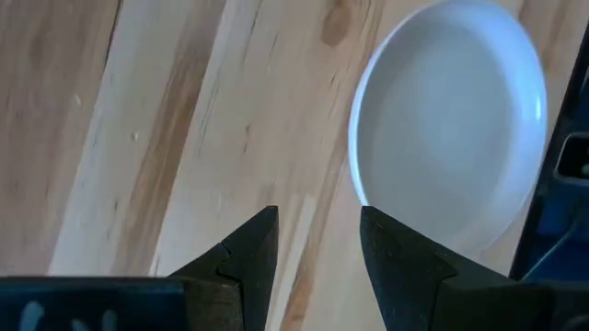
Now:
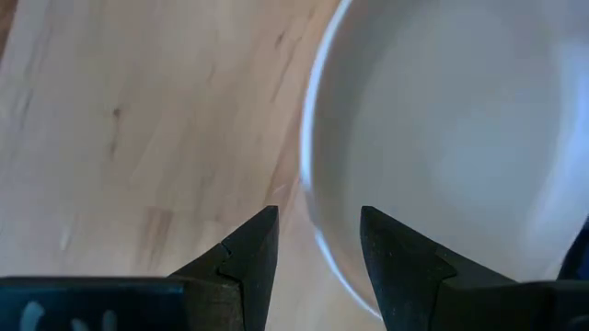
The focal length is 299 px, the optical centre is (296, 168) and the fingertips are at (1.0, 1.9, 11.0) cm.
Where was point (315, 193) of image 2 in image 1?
[360, 177]
